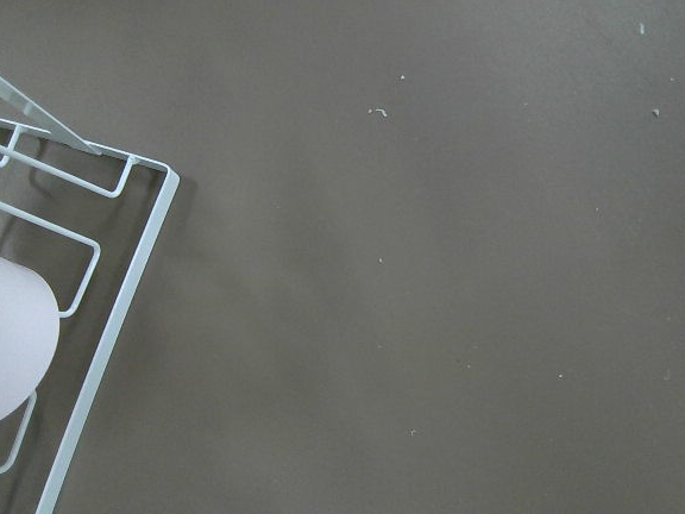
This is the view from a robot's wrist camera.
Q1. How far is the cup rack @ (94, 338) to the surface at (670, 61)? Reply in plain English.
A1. About 37.4 cm apart.

